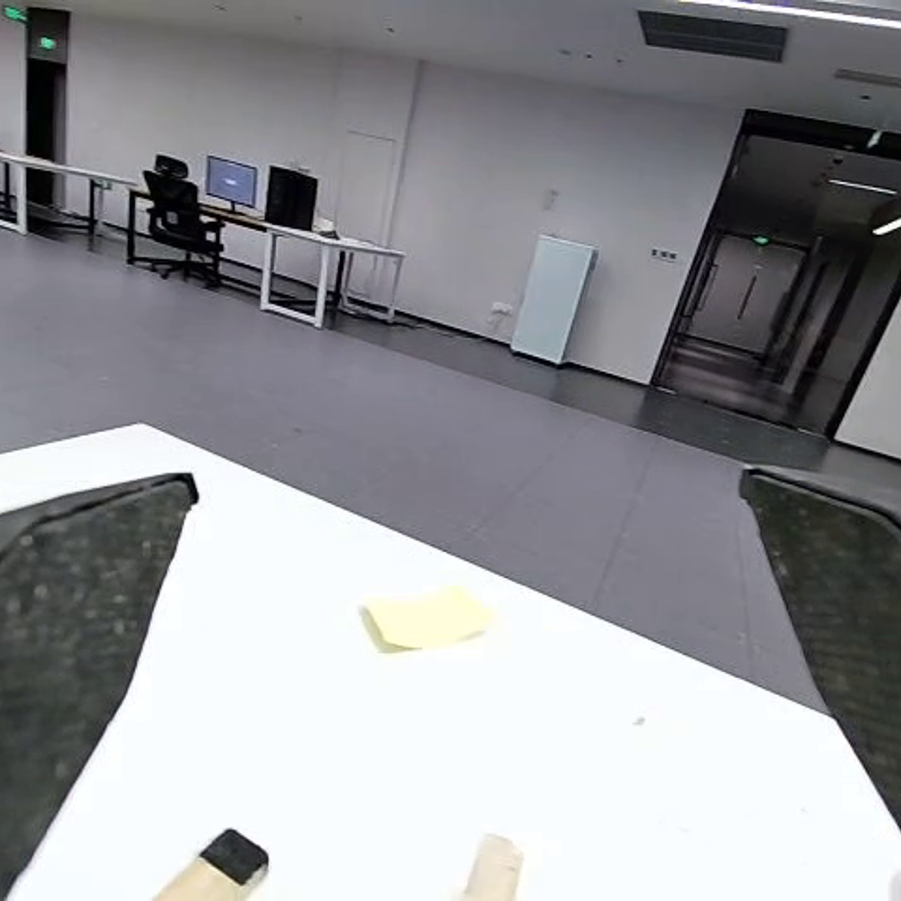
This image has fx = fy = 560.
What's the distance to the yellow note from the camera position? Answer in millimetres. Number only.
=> 417
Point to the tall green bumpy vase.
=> no tall green bumpy vase in view
